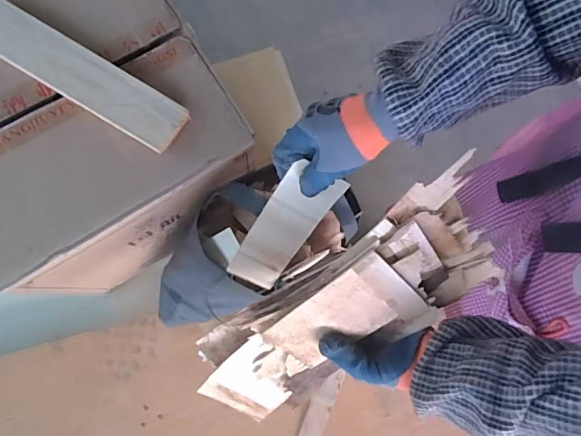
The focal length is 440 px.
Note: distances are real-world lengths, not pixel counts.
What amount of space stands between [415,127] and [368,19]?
121.1 cm

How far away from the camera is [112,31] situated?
0.512m

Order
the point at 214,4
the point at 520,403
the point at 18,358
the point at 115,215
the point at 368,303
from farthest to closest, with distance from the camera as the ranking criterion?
1. the point at 214,4
2. the point at 18,358
3. the point at 115,215
4. the point at 368,303
5. the point at 520,403

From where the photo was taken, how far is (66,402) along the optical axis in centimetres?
72.5

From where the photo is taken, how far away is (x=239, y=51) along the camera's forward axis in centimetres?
131.0

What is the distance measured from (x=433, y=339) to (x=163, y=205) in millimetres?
332

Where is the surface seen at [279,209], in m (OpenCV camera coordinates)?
(-0.012, -0.009, 0.490)

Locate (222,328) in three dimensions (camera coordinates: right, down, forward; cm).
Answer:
(-7.4, 12.0, 47.5)

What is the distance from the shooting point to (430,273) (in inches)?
16.84

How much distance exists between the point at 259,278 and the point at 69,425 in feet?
1.487

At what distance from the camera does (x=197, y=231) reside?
0.581 meters

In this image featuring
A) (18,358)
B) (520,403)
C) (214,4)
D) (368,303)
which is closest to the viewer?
(520,403)

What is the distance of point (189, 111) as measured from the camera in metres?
0.499

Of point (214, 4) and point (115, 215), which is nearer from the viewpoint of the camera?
point (115, 215)

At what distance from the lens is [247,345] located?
0.467 metres

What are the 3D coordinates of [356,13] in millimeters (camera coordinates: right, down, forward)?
(214, -665, 1422)

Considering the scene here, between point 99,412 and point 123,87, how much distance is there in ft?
1.781

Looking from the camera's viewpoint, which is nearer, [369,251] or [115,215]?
[369,251]

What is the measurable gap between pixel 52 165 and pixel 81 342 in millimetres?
386

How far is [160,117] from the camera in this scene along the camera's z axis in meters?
0.486

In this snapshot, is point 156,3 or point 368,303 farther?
point 156,3

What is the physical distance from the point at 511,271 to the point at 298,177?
13.58 inches

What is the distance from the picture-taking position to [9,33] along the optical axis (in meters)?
0.496
